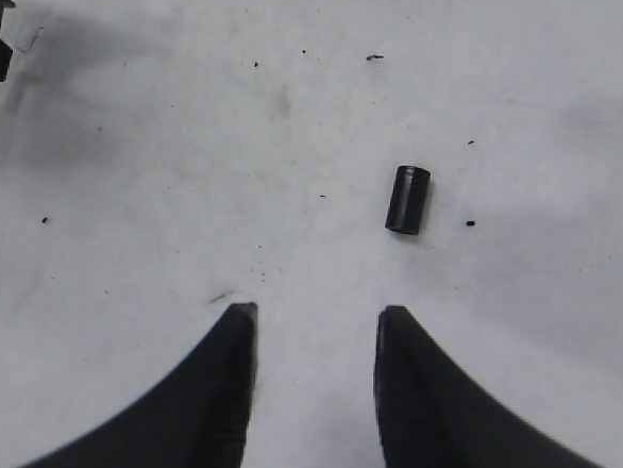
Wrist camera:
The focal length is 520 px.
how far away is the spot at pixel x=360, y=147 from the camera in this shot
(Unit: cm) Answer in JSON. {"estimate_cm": 29.7}
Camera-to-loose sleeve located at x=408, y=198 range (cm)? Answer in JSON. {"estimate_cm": 27.2}
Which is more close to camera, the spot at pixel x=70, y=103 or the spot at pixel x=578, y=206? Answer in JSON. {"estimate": "spot at pixel x=578, y=206"}
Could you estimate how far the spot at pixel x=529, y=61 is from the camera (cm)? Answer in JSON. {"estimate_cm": 28.9}
